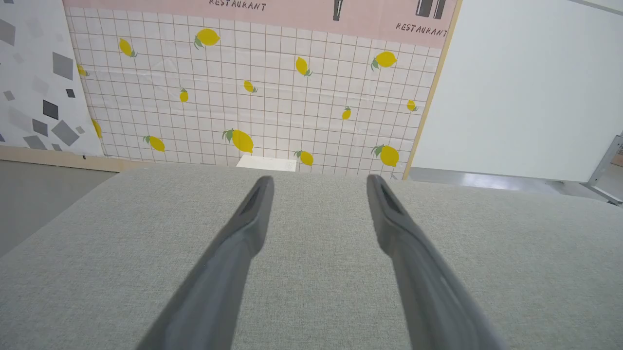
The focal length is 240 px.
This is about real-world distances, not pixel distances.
The distance separating the point at (391, 310) and the point at (240, 141) is roughly 84.2 centimetres.
The distance separating the point at (119, 263) and the point at (181, 142) is roughly 80.0 centimetres.
The distance separating the point at (259, 131) and the point at (521, 77) is roughly 115.2 centimetres.
The photo places the point at (521, 77) at a depth of 100.6 centimetres.
When the point at (104, 86) and the point at (119, 263) are compared by camera distance, the farther is the point at (104, 86).
